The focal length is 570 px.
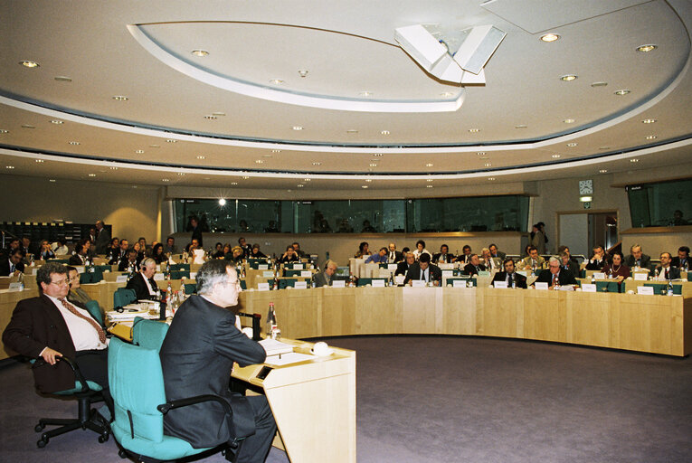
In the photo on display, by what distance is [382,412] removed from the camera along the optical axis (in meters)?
5.52

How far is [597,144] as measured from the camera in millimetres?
11867

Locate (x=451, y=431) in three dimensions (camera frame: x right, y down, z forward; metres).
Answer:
(0.93, 1.75, 4.98)

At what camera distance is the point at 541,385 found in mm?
6531

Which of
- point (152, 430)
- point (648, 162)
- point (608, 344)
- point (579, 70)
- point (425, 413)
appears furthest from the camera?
point (648, 162)

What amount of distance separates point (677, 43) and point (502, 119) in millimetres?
4016

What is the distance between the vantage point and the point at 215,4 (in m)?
4.96

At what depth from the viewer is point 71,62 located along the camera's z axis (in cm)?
670

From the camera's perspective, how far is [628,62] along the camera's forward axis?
6.89 m

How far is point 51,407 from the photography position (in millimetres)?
5746

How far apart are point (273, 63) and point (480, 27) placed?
2.84 meters

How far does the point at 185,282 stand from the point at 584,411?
670cm

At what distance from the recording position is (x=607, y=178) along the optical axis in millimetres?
16375

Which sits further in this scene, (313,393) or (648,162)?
(648,162)

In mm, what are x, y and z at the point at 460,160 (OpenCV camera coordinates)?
(2874, -1777, 14250)

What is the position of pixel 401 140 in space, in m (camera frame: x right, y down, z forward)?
(1.19, -1.95, 12.23)

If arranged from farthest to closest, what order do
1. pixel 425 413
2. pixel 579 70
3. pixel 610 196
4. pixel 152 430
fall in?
pixel 610 196 → pixel 579 70 → pixel 425 413 → pixel 152 430

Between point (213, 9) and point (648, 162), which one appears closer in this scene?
point (213, 9)

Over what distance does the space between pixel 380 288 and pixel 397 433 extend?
491 cm

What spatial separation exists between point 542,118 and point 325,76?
4.35 metres

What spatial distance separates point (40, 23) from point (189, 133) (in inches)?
232

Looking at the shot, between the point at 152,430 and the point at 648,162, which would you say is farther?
the point at 648,162

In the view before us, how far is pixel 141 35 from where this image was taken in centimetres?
601
